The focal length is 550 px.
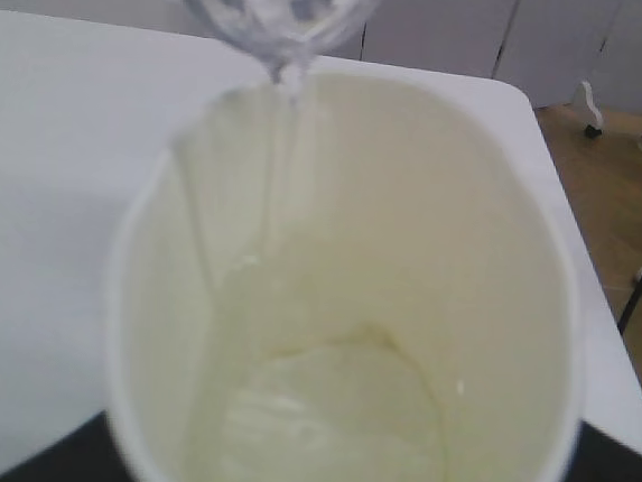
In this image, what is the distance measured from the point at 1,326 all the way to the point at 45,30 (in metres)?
0.304

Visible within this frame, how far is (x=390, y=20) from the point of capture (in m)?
1.403

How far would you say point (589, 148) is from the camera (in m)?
1.579

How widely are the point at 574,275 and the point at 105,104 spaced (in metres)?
0.304

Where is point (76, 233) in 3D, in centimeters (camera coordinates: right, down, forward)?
(-12.2, -0.4, 27.8)

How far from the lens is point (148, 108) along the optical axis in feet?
1.219

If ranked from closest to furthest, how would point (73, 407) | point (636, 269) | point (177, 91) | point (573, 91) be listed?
point (73, 407)
point (177, 91)
point (636, 269)
point (573, 91)

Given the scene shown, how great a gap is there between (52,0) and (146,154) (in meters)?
0.583

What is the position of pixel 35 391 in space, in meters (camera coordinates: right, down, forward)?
(-0.109, 0.057, 0.214)

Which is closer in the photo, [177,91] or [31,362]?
[31,362]

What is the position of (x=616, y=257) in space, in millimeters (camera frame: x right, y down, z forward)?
(671, 36, 1260)

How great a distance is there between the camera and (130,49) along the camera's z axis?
0.431 metres

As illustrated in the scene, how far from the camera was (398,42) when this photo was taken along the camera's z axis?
1.440 metres

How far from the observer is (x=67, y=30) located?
445mm

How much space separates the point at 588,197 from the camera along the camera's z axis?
4.636 feet

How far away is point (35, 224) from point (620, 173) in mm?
1561

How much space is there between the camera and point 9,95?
0.365m

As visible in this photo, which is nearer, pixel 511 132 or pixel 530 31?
pixel 511 132

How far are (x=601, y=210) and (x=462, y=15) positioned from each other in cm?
60.4

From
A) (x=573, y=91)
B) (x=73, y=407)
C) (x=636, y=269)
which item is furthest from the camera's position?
(x=573, y=91)

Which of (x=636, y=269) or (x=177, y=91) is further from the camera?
(x=636, y=269)

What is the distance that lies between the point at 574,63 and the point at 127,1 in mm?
1192

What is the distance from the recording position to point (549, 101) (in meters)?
1.613
